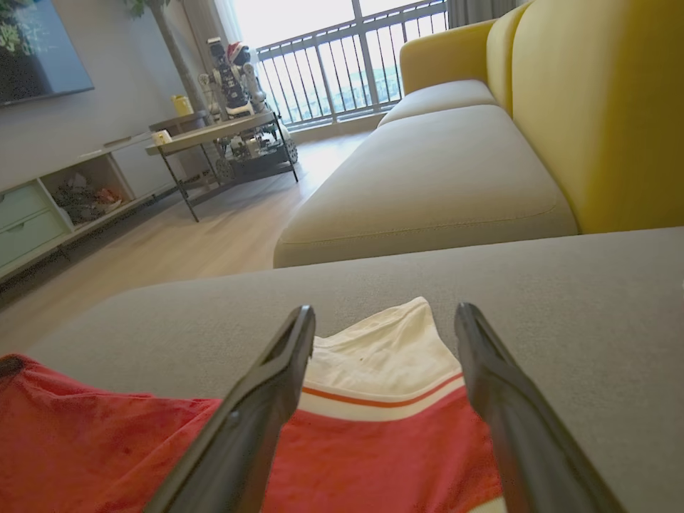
What depth would a depth sensor at the camera report for the surface at (335, 83)? I'd say 3.4 m.
Measure the surface at (80, 200) to the surface at (335, 83), straight line. Best guess: 2.3 m.
what is distance of the surface at (182, 110) to the camera Close to 2.8 m.
need distance the surface at (52, 55) to the surface at (182, 110) About 0.8 m.
Which is nearer to the camera, would you say: the surface at (399, 182) or the surface at (412, 77)? The surface at (399, 182), by the look of it.
What distance separates the surface at (55, 107) from the camera? I'd estimate 2.4 m.
Tell me the distance from the camera to the surface at (80, 200). 2.3 m from the camera.
